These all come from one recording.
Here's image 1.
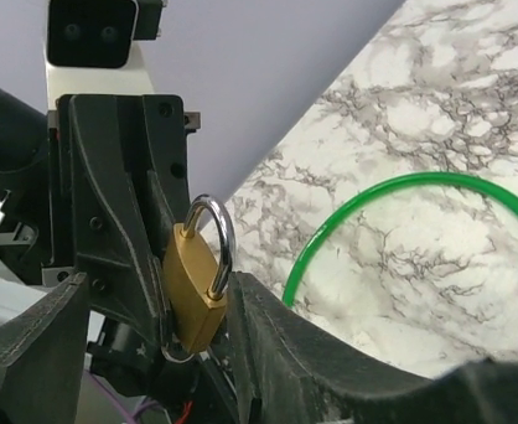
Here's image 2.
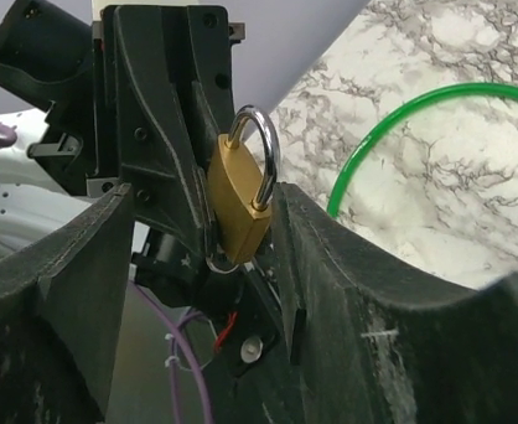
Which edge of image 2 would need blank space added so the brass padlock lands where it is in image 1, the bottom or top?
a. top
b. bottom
a.
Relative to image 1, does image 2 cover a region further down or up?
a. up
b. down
b.
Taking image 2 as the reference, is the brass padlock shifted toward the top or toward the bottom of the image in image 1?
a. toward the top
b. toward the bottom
b.
